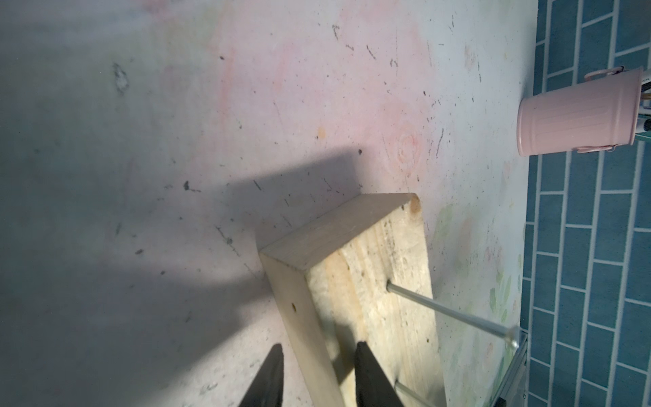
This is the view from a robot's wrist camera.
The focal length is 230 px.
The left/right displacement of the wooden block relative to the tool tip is 0.5 cm to the right.
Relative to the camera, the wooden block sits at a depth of 8.3 cm.
